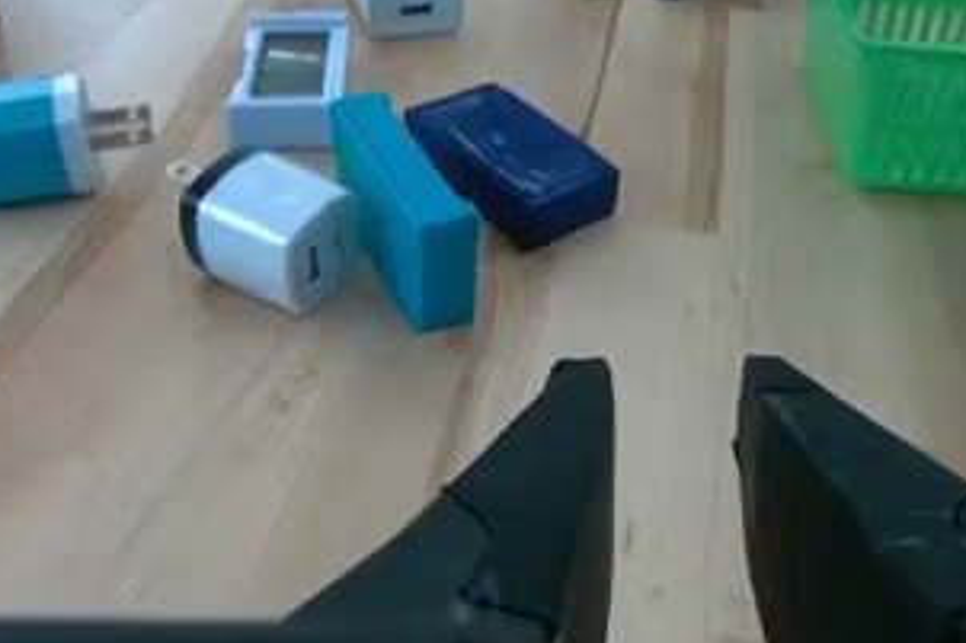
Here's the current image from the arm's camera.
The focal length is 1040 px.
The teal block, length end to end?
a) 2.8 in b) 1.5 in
a
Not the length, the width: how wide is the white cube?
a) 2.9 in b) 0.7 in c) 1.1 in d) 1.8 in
d
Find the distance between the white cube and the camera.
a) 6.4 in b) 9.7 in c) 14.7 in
b
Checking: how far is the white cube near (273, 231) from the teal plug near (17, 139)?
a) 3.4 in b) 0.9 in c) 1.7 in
a
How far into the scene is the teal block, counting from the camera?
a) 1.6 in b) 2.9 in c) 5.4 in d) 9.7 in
d
